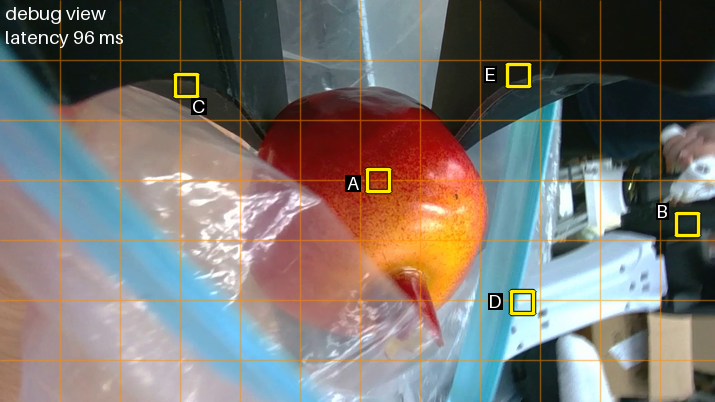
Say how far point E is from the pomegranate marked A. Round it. about 4 cm
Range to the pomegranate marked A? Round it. about 9 cm
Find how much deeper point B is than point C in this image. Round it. about 23 cm
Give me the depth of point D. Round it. about 30 cm
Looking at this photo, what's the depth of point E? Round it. about 7 cm
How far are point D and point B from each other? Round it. about 15 cm
